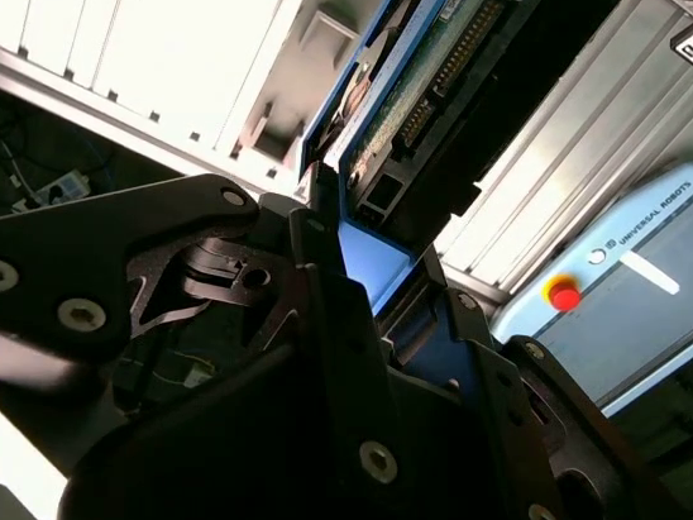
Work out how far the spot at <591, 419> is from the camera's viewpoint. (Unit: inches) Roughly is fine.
4 in.

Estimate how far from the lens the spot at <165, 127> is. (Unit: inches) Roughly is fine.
18 in.

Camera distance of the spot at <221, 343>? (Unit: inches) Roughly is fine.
64 in.

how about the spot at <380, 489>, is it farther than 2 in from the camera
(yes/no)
Yes.

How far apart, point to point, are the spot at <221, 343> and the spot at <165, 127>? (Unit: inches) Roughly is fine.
50 in.

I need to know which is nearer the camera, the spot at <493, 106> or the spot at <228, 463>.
The spot at <228, 463>.

